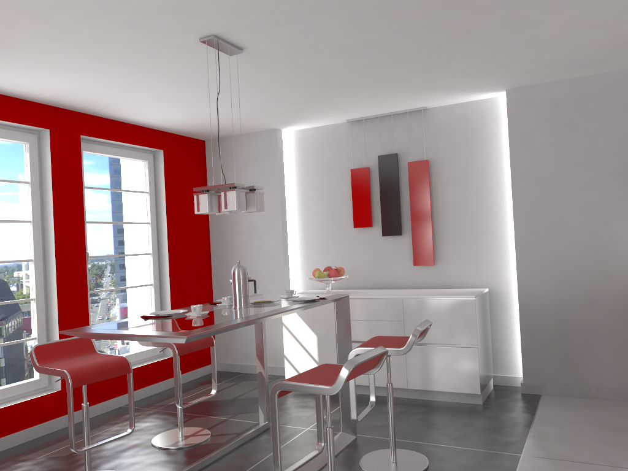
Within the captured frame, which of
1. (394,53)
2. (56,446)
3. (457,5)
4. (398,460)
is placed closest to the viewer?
(457,5)

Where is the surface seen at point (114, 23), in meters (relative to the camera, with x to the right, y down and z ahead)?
(-1.07, -1.14, 2.92)

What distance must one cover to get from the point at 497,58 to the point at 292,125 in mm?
2343

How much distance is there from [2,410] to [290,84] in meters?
3.20

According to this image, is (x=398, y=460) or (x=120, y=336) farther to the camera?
(x=398, y=460)

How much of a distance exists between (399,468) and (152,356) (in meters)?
3.06

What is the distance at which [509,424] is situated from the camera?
388 cm

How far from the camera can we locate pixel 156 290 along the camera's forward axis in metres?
5.50

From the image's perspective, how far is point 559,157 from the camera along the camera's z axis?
448 cm

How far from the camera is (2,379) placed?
4.07 metres

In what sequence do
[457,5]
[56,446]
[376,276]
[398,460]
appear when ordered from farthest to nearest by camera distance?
[376,276], [56,446], [398,460], [457,5]

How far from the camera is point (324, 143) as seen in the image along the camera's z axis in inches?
225

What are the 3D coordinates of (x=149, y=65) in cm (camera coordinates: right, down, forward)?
(-109, -113, 361)

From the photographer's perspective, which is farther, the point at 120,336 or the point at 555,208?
the point at 555,208

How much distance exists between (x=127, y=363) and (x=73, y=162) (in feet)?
6.95

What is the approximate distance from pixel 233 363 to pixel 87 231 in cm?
218

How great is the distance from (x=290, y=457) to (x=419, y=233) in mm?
2505

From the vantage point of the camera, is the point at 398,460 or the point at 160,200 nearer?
the point at 398,460

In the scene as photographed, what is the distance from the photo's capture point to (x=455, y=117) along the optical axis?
16.6ft

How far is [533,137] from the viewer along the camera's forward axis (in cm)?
457

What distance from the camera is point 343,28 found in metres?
3.16

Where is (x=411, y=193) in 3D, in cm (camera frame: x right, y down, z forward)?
(94, -40, 522)

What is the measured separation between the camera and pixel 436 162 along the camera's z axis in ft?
16.9
